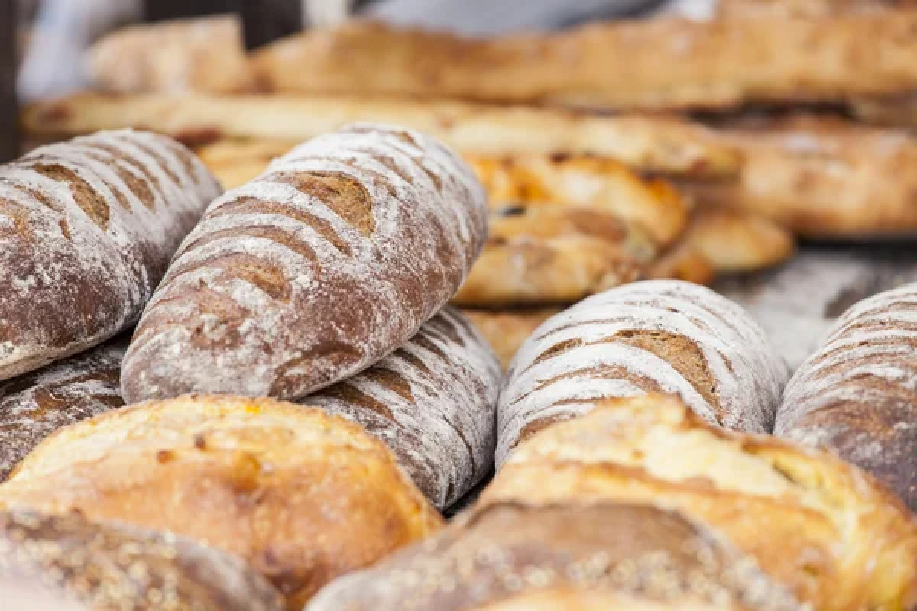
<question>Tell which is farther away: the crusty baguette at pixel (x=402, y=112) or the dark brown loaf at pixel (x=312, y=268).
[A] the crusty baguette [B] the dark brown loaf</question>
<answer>A</answer>
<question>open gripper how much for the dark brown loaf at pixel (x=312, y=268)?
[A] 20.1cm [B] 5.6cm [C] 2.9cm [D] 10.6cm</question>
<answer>D</answer>
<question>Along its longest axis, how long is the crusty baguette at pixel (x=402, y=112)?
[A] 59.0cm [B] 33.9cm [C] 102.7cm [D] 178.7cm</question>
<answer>A</answer>
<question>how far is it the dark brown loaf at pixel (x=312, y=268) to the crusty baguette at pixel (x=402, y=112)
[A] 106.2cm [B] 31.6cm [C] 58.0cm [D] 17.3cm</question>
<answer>C</answer>
